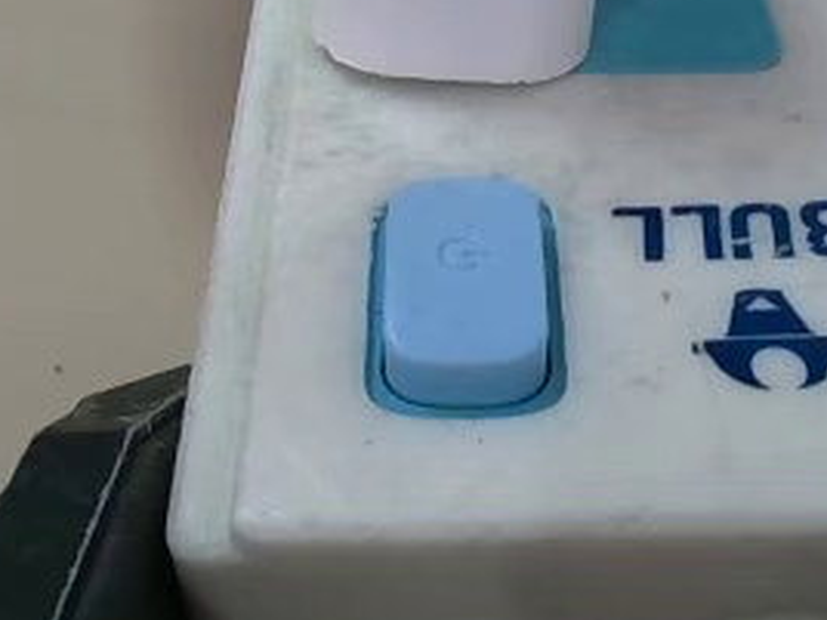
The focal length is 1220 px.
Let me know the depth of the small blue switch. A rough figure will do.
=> Estimated at 0.08 m.
